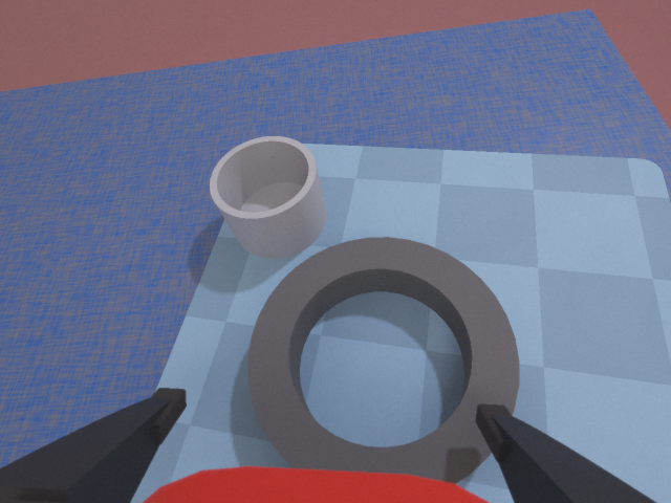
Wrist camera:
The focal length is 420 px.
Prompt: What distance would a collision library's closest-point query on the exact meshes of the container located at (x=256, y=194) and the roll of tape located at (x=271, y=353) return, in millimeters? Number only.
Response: 21

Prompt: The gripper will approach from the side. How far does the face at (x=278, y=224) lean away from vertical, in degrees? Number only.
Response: 0

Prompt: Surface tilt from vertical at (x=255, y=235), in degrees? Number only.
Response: 1

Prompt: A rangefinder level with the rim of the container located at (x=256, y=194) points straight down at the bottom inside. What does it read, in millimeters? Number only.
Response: 34

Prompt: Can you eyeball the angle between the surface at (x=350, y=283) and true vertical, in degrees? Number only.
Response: 0

